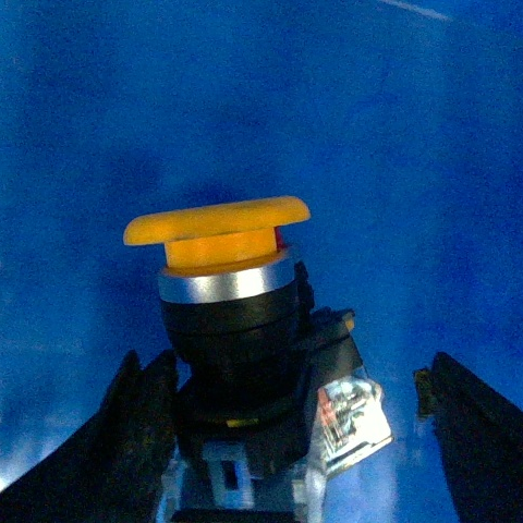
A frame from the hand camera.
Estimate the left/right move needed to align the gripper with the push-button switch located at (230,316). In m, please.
left: 0.016 m
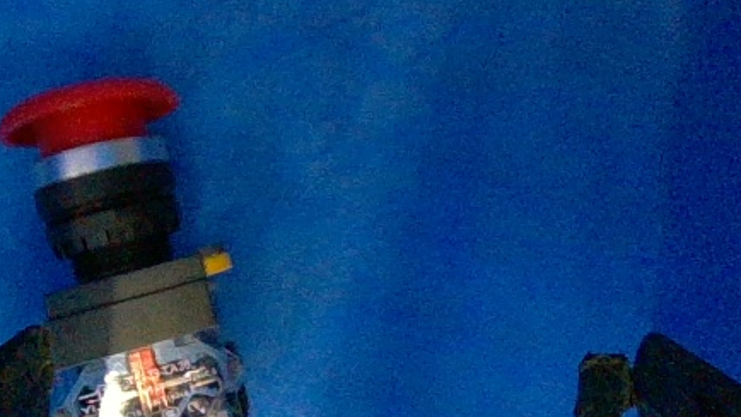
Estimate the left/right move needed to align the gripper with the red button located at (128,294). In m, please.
left: 0.040 m
